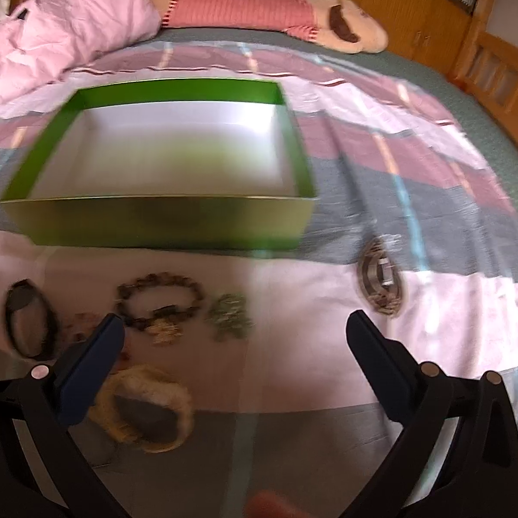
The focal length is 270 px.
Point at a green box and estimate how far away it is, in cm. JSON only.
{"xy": [170, 146], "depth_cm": 31.2}
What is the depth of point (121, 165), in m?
0.29
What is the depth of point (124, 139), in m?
0.32
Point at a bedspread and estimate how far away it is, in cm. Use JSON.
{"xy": [290, 418], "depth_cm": 16.3}
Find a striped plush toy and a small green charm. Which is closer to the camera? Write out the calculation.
Striped plush toy: at (331, 21), depth ≈ 64.1 cm
Small green charm: at (227, 316), depth ≈ 20.5 cm
Depths: 20.5 < 64.1
Closer to the camera: small green charm
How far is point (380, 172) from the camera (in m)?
0.32
